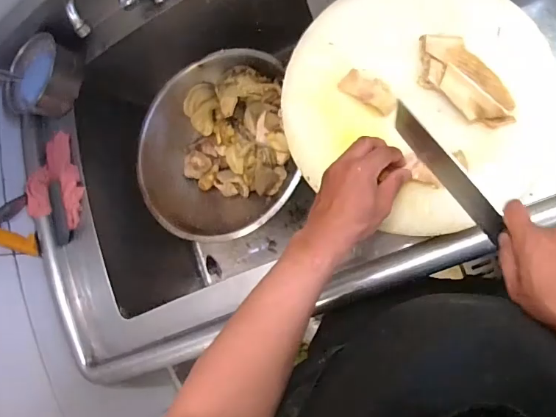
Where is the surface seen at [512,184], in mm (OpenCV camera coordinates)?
(300, -36, 533)

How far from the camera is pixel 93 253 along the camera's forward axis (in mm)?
817

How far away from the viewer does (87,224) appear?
2.712ft

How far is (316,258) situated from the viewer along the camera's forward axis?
1.534 ft

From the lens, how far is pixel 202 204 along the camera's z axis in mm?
962

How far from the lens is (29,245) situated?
0.813m

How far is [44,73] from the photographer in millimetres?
757

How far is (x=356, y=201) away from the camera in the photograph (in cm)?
47.8

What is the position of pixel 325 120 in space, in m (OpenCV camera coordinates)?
(0.059, -0.115, 0.587)

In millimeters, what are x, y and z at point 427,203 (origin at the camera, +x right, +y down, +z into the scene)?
(181, -7, 532)

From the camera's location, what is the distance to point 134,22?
2.600 feet

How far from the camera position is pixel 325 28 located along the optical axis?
591 millimetres
